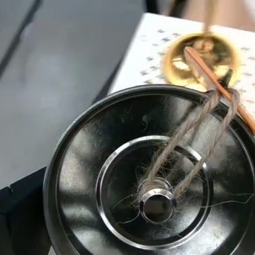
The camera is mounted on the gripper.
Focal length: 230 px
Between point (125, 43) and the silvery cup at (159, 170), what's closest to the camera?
the silvery cup at (159, 170)
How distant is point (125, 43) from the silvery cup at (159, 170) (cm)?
146.5 centimetres
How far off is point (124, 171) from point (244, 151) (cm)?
4.4 centimetres
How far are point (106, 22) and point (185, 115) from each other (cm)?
160.4 centimetres
